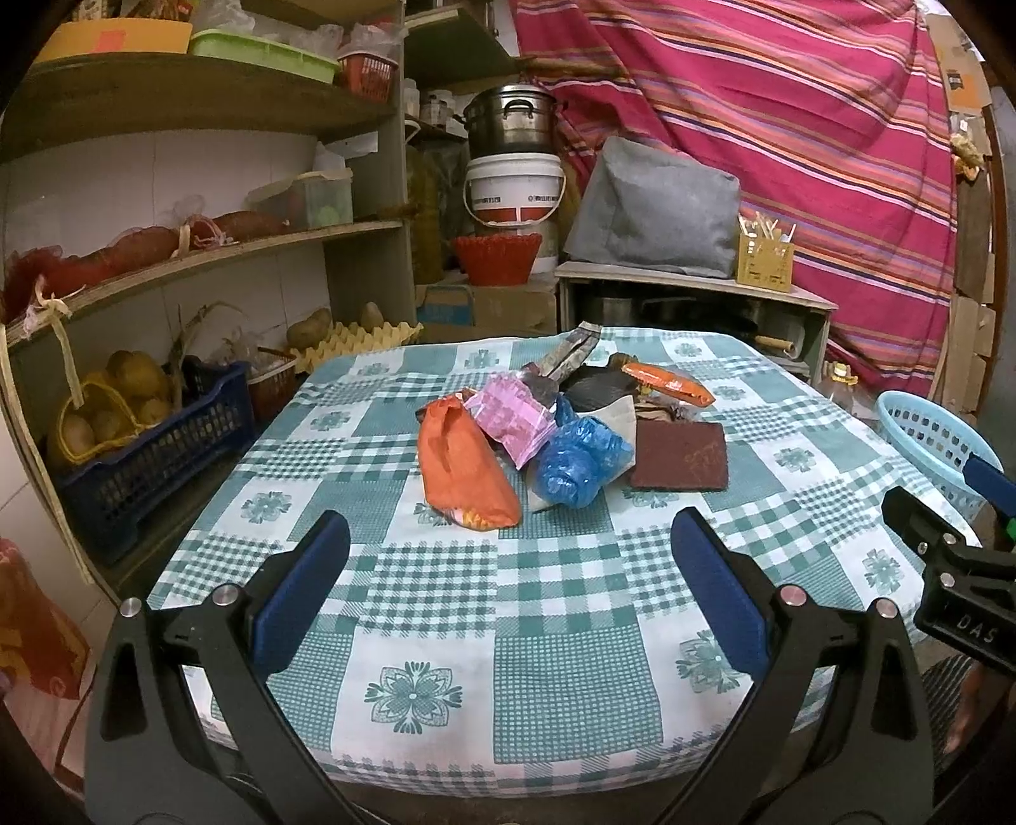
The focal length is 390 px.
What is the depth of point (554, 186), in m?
1.04
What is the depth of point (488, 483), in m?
0.29
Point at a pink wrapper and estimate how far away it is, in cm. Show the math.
Pixel: (506, 410)
Edge pixels: (490, 437), (532, 397)
Size in pixels = sqrt((532 - 490)**2 + (437 - 397)**2) = 58 px
True size ~ 4.8 cm
Distance = focal length * true size / size in pixels = 390 * 4.8 / 58 = 32.3 cm
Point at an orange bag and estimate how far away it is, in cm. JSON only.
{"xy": [467, 485], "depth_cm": 28.9}
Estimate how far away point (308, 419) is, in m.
0.42
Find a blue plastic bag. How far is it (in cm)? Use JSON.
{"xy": [583, 454], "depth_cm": 25.2}
